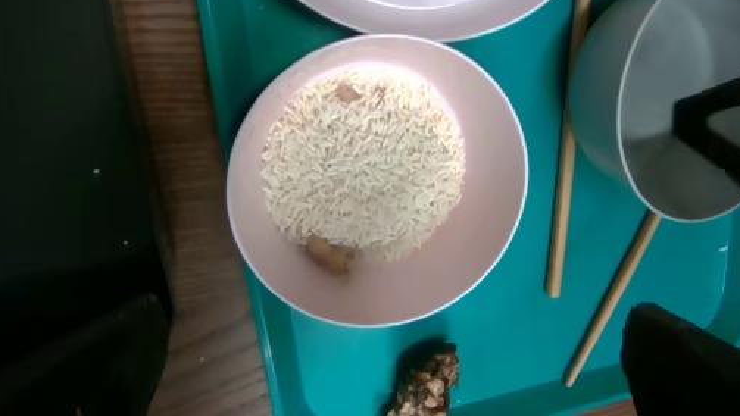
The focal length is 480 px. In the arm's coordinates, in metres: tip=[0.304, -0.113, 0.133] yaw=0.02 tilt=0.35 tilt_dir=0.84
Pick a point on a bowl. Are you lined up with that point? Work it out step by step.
Bowl: at (393, 291)
Spot straight below the gripper: (329, 174)
Offset right in the image ≈ 0.026 m
Offset up in the image ≈ -0.053 m
Image right, in the arm's axes = (cos(yaw), sin(yaw)) = (cos(0.02), sin(0.02)) = (1.000, 0.020)
Image up, in the arm's axes = (-sin(yaw), cos(yaw)) = (-0.020, 1.000)
Move = offset right * image right + offset up * image up = 0.026 * (1.000, 0.020) + (-0.053) * (-0.020, 1.000) = (0.027, -0.052) m
New position = tip + move = (0.304, -0.113) + (0.027, -0.052) = (0.331, -0.165) m
Length of the move = sqrt(0.027^2 + (-0.052)^2) = 0.059 m
Lined up (within 0.02 m)? 0.059 >= 0.02, so no
